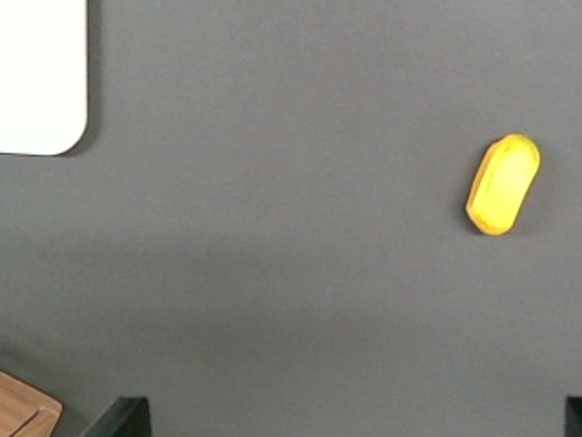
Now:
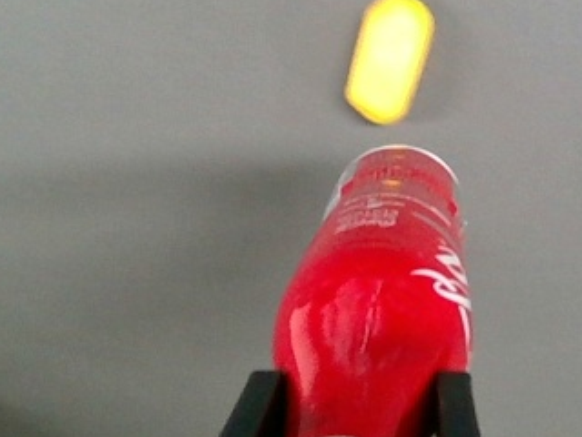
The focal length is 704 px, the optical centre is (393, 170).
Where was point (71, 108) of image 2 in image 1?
[236, 194]
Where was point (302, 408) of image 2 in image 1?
moved
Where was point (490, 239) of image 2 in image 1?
[562, 339]
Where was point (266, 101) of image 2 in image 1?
[395, 206]
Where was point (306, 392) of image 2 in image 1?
moved
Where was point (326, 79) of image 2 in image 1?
[447, 193]
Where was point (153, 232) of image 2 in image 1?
[283, 303]
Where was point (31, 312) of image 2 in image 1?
[166, 361]
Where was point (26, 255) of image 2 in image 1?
[173, 312]
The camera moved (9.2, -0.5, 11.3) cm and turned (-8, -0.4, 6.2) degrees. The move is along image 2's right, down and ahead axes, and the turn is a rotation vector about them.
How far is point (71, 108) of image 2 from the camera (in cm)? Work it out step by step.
Same point in image 1: (236, 194)
Lens distortion: small
Corrected for the turn = (236, 194) rotated by (8, 0.4, -6.2) degrees = (239, 112)
Disparity in x = 239 - 71 = 168 px
Pixels from centre = 239 - 393 = -154 px
Depth = (focal length * move right - pixels from centre * move ahead) / disparity = (704 * 9.2 - (-154) * 11.3) / 168 = (6476.8 - (-1740.2)) / 168 = 8217 / 168 = 48.9 cm
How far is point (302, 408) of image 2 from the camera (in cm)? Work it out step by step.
Same point in image 1: it moved, so can't triangulate
Depth by eye ~ 13.4 cm
